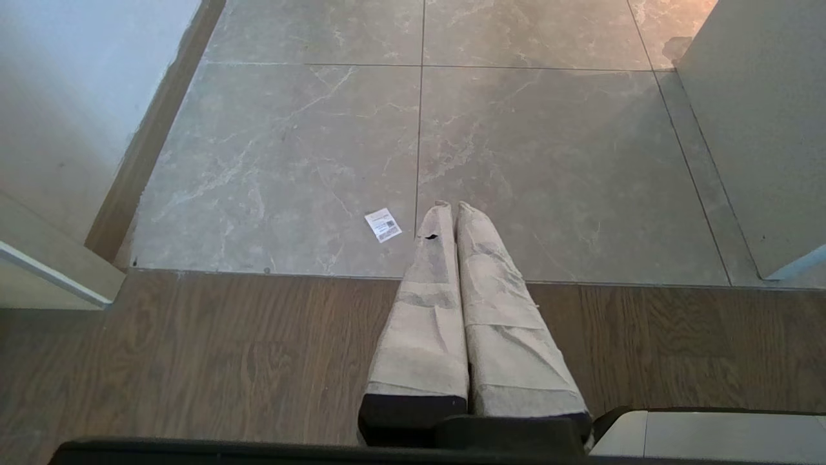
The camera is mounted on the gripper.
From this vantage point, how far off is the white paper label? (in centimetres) 87 centimetres
